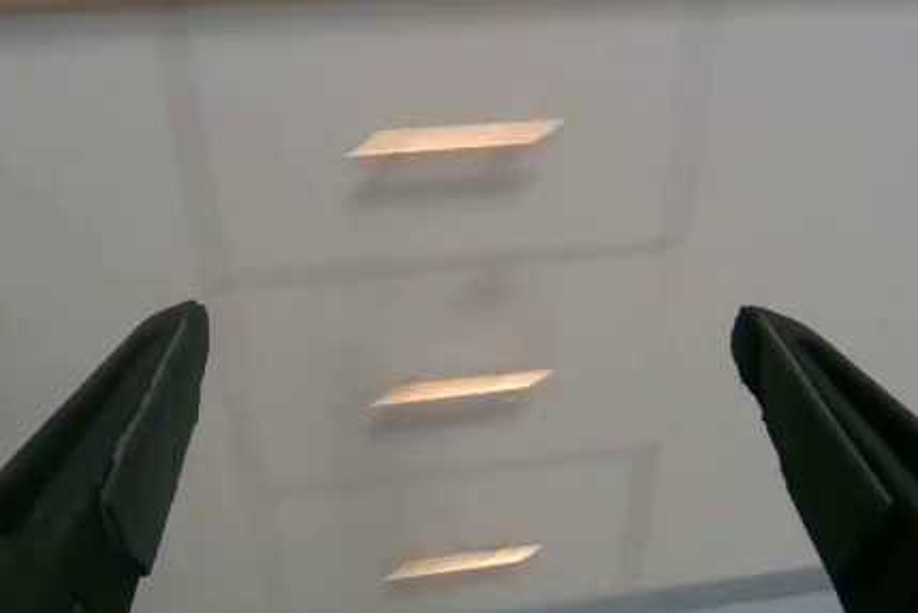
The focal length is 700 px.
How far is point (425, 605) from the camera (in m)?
0.788
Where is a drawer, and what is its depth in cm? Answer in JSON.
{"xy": [321, 73], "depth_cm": 51.3}
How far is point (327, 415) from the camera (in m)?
0.652
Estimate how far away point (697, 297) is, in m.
0.649
